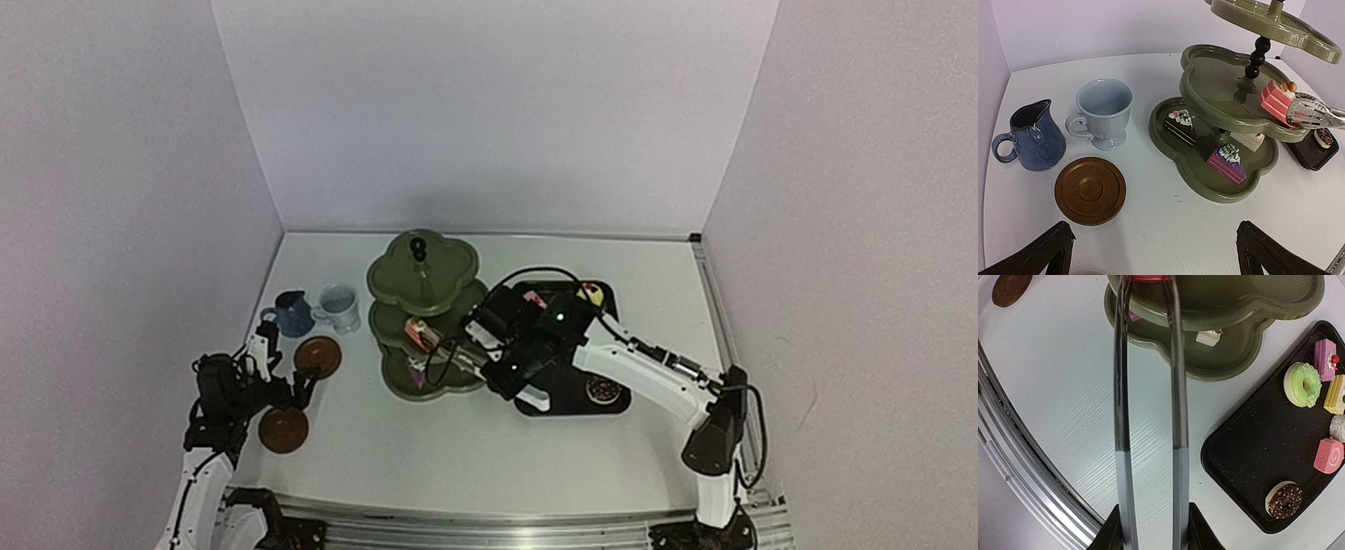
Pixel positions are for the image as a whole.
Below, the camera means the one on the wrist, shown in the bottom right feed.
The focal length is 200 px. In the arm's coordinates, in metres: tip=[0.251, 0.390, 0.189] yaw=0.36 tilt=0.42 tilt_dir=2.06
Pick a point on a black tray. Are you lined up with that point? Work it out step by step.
Black tray: pixel (1247, 458)
Where the gripper would land: (1163, 442)
Error right in the image ≈ 0.131 m
Error up in the image ≈ -0.030 m
Image right, in the arm's axes = (cos(yaw), sin(yaw)) = (cos(0.36), sin(0.36)) = (0.936, 0.352)
Image up, in the arm's axes = (-sin(yaw), cos(yaw)) = (-0.352, 0.936)
Move = error right × image right + error up × image up = 0.131 × (0.936, 0.352) + (-0.030) × (-0.352, 0.936) = (0.133, 0.018) m
New position = tip + move = (0.251, 0.390) + (0.133, 0.018) = (0.384, 0.408) m
Distance to move = √(0.133² + 0.018²) = 0.134 m
Lined up (within 0.02 m)? 0.134 ≥ 0.02, so no
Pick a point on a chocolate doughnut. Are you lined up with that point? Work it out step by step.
Chocolate doughnut: pixel (1284, 499)
Where the gripper would land: (1163, 442)
Error right in the image ≈ 0.195 m
Error up in the image ≈ -0.099 m
Image right, in the arm's axes = (cos(yaw), sin(yaw)) = (cos(0.36), sin(0.36)) = (0.936, 0.352)
Image up, in the arm's axes = (-sin(yaw), cos(yaw)) = (-0.352, 0.936)
Move = error right × image right + error up × image up = 0.195 × (0.936, 0.352) + (-0.099) × (-0.352, 0.936) = (0.217, -0.024) m
New position = tip + move = (0.251, 0.390) + (0.217, -0.024) = (0.468, 0.366) m
Distance to move = √(0.217² + (-0.024)²) = 0.218 m
Lined up (within 0.02 m)? 0.218 ≥ 0.02, so no
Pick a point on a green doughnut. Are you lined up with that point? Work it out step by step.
Green doughnut: pixel (1302, 384)
Where the gripper would land: (1163, 442)
Error right in the image ≈ 0.220 m
Error up in the image ≈ 0.084 m
Image right, in the arm's axes = (cos(yaw), sin(yaw)) = (cos(0.36), sin(0.36)) = (0.936, 0.352)
Image up, in the arm's axes = (-sin(yaw), cos(yaw)) = (-0.352, 0.936)
Move = error right × image right + error up × image up = 0.220 × (0.936, 0.352) + 0.084 × (-0.352, 0.936) = (0.176, 0.156) m
New position = tip + move = (0.251, 0.390) + (0.176, 0.156) = (0.427, 0.546) m
Distance to move = √(0.176² + 0.156²) = 0.235 m
Lined up (within 0.02 m)? 0.235 ≥ 0.02, so no
